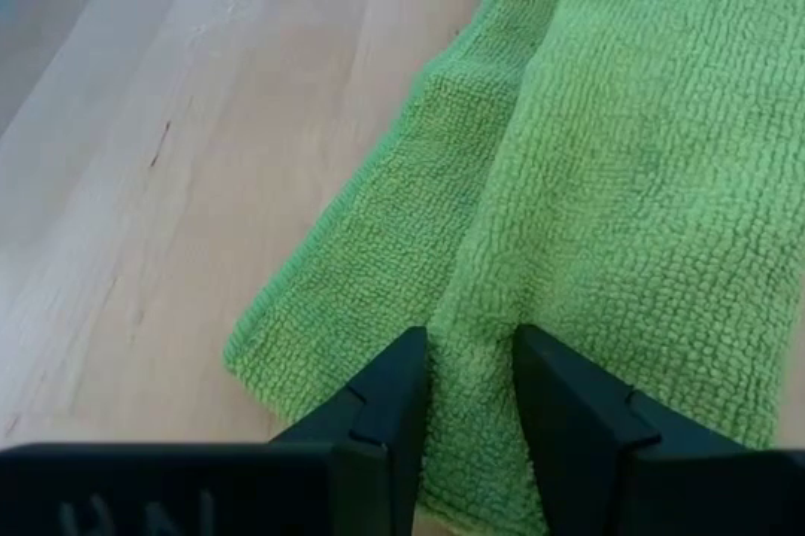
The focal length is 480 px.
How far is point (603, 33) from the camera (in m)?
0.126
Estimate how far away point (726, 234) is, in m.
0.100
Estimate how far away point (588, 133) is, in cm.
11.9
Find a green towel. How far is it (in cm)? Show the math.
Position in the image: (471, 322)
Endpoints: (349, 181), (798, 304)
Apparent size = √((798 − 349)² + (304 − 181)²) = 466 px
True size ≈ 10.4 cm
Distance = focal length × true size / apparent size = 480 × 10.4 / 466 = 10.7 cm
